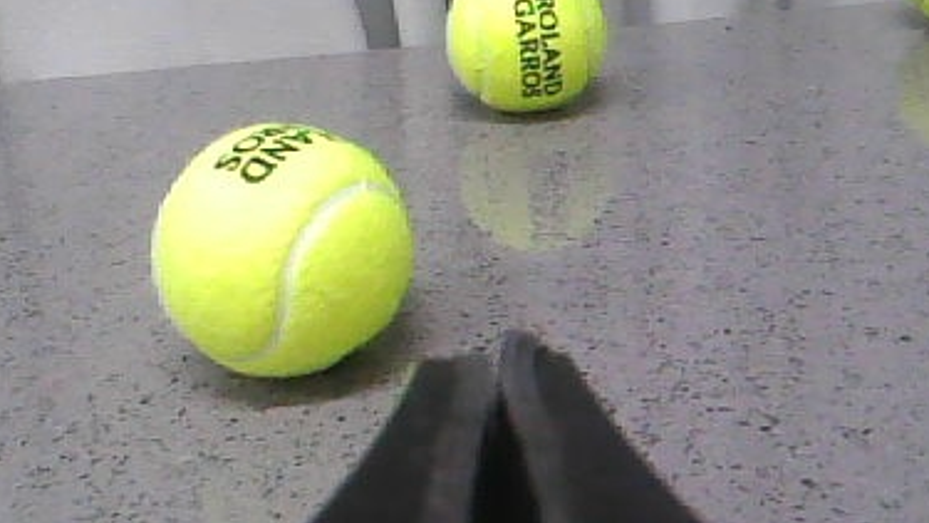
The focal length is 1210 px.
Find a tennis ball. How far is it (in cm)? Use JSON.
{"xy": [281, 231], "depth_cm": 30.2}
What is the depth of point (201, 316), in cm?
30.8
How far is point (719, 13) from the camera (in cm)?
66.5
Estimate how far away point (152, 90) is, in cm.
62.4
